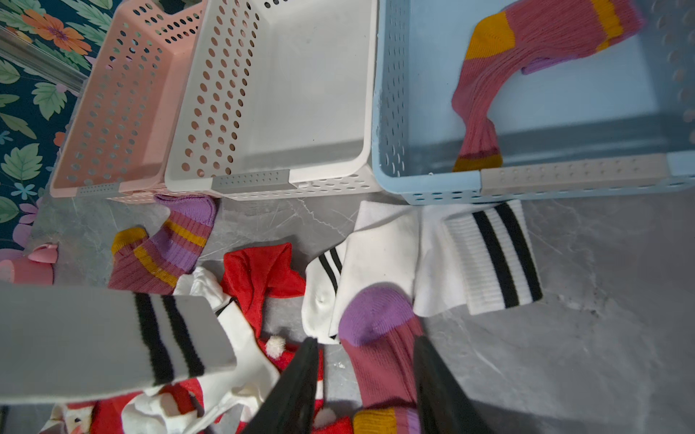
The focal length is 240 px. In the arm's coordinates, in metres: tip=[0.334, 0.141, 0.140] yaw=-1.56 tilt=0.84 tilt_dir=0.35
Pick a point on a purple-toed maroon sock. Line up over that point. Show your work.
Purple-toed maroon sock: at (376, 319)
Going straight down, the gripper lands at: (410, 322)
Gap right in the image ≈ -0.026 m
Gap up in the image ≈ 0.002 m
Image right, in the arm's axes = (cos(yaw), sin(yaw)) = (cos(-1.56), sin(-1.56)) = (0.011, -1.000)
Image up, in the arm's axes = (-sin(yaw), cos(yaw)) = (1.000, 0.011)
Move = gap right · image right + gap up · image up = -0.026 · (0.011, -1.000) + 0.002 · (1.000, 0.011) = (0.002, 0.026) m
Goal = tip + move = (0.334, 0.141) + (0.002, 0.026) = (0.336, 0.167) m
Distance to move = √(0.002² + 0.026²) = 0.026 m
Already lined up (within 0.02 m)? 0.026 ≥ 0.02, so no
